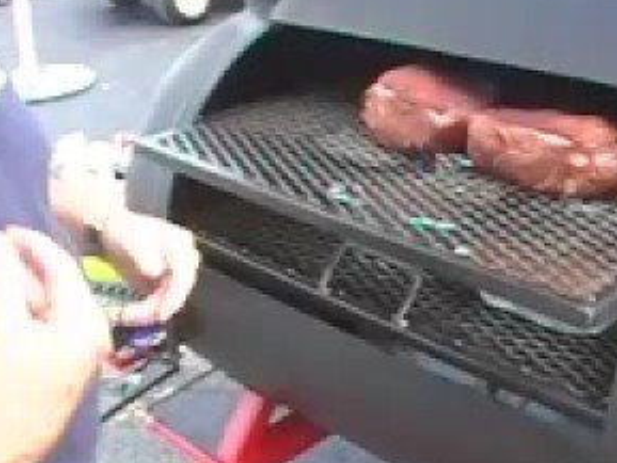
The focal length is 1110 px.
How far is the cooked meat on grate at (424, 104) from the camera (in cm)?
135.2
